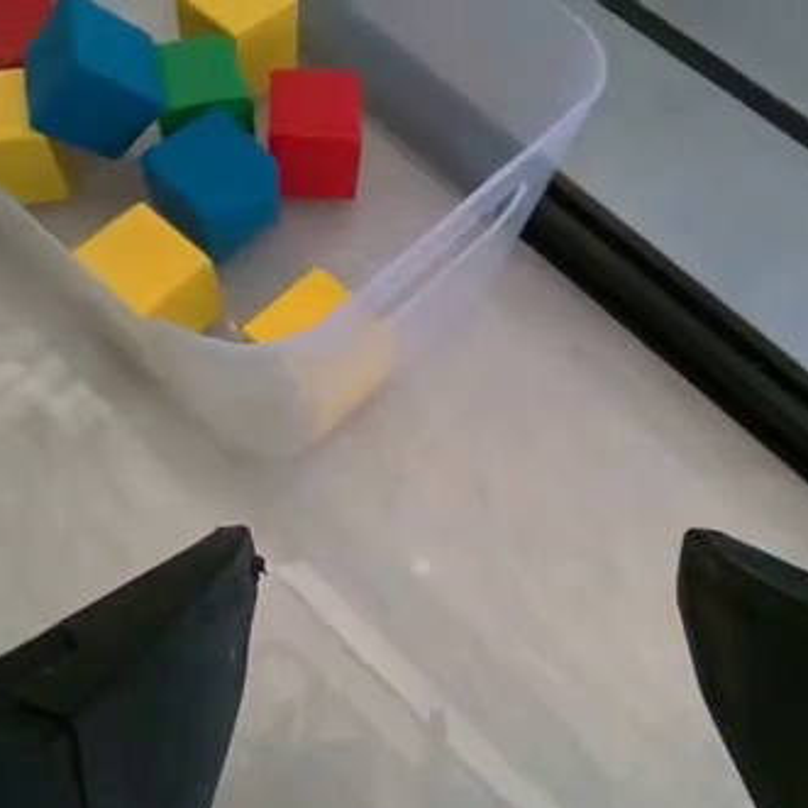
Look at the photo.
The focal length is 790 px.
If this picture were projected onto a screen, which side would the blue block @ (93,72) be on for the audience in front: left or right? Left.
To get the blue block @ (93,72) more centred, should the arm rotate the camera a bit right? No.
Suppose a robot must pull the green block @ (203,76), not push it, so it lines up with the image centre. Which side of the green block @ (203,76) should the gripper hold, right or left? Right.
